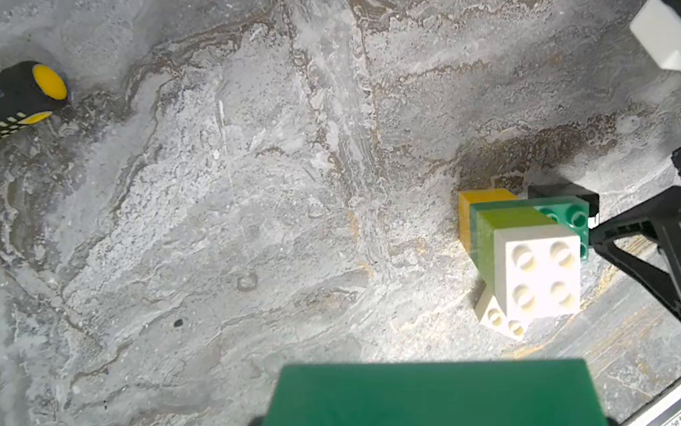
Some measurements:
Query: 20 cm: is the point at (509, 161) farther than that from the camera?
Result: yes
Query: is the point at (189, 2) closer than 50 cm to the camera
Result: yes
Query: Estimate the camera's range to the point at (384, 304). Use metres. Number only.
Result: 0.304
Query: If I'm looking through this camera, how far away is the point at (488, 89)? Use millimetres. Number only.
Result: 269
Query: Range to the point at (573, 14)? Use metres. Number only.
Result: 0.254
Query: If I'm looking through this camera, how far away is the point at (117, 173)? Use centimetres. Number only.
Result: 30.1
